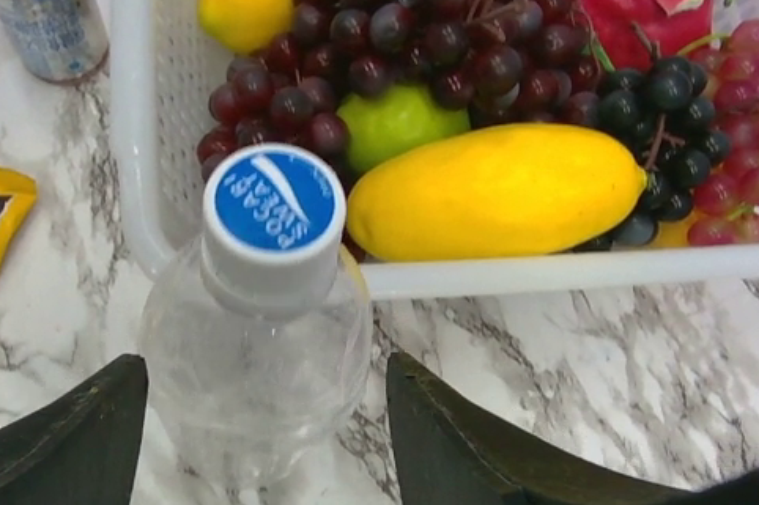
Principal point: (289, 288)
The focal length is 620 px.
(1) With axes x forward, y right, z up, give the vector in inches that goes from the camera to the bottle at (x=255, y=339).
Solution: (5.7, -0.3, -0.5)
